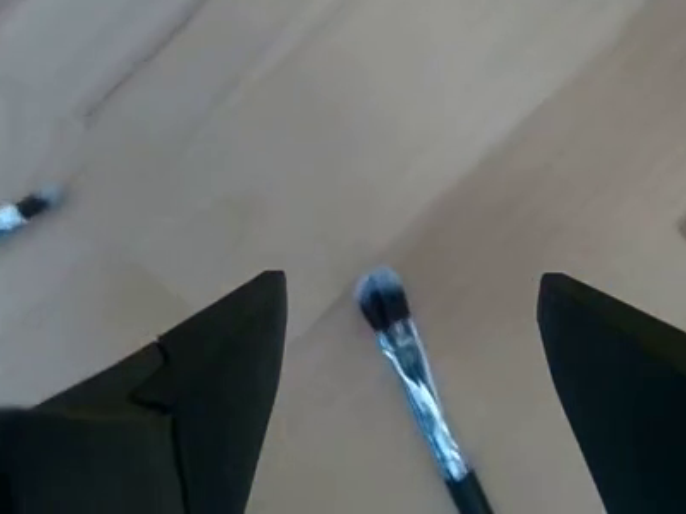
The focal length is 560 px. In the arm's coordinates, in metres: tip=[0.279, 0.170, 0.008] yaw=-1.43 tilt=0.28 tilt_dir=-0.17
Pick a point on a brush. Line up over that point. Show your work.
Brush: pixel (412, 369)
Going straight down, the gripper lands at: (403, 272)
Offset right in the picture ≈ 0.002 m
Offset up in the picture ≈ -0.023 m
Picture right, in the arm's axes = (cos(yaw), sin(yaw)) = (cos(-1.43), sin(-1.43)) = (0.140, -0.990)
Picture up, in the arm's axes = (-sin(yaw), cos(yaw)) = (0.990, 0.140)
Move = offset right × picture right + offset up × picture up = 0.002 × (0.140, -0.990) + (-0.023) × (0.990, 0.140) = (-0.022, -0.005) m
New position = tip + move = (0.279, 0.170) + (-0.022, -0.005) = (0.257, 0.165) m
Distance to move = √((-0.022)² + (-0.005)²) = 0.023 m
Lined up before moving (within 0.02 m)? 0.023 ≥ 0.02, so no
